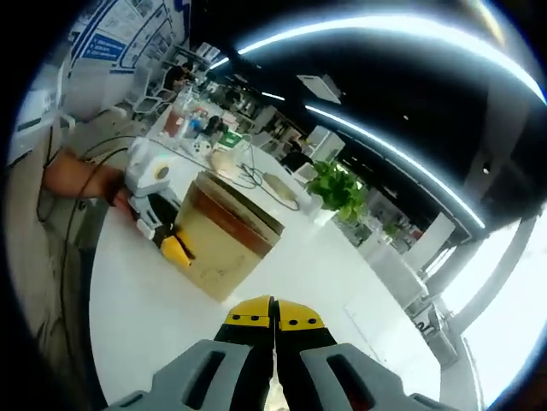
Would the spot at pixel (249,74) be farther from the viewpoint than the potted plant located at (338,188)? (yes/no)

Yes.

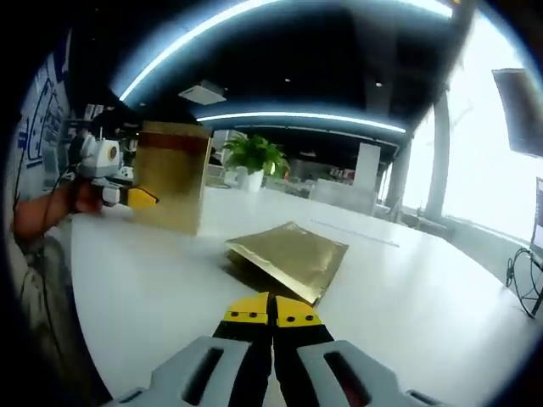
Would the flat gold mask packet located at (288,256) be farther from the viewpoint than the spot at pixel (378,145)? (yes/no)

No.

